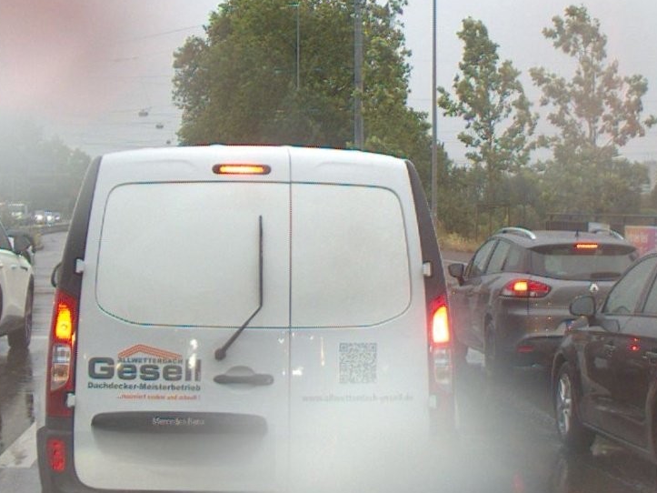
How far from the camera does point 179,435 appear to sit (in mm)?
5696

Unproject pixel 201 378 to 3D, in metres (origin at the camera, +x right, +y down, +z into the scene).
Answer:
(-0.50, 0.49, 5.74)

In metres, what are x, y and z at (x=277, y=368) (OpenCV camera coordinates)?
(-0.20, 0.45, 5.74)

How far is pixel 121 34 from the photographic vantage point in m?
5.76

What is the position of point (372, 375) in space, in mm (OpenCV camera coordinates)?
(168, 481, 5764)

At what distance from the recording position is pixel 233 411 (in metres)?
5.71

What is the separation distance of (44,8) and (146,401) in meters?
1.51

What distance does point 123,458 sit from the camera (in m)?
5.74

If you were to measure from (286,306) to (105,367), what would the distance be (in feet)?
2.42

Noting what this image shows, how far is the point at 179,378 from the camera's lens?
18.7 feet

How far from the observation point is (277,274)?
5758 mm

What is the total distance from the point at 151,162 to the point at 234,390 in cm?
92

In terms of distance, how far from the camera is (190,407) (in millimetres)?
5714

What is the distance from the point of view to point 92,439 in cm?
572

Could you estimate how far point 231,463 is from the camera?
5.72 m

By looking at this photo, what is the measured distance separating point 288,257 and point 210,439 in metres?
0.74

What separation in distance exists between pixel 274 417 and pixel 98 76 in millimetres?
1442

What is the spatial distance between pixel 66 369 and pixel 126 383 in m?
0.25
